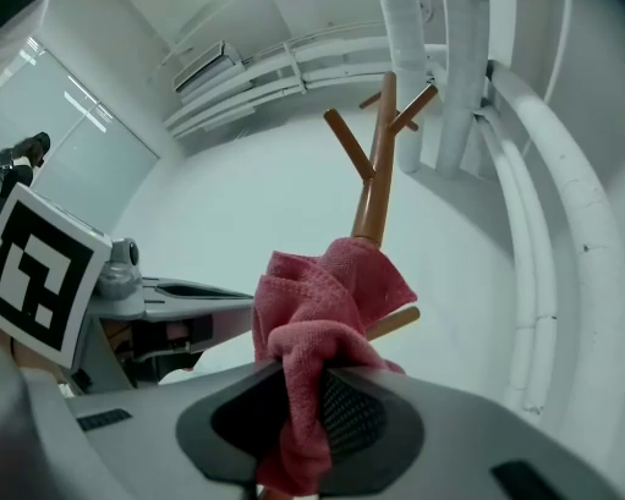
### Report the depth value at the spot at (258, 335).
116 mm

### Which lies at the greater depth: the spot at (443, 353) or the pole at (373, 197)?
The spot at (443, 353)

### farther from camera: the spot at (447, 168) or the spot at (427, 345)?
The spot at (447, 168)

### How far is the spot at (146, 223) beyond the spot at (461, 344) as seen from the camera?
972 mm

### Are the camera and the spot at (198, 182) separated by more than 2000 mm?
Nope

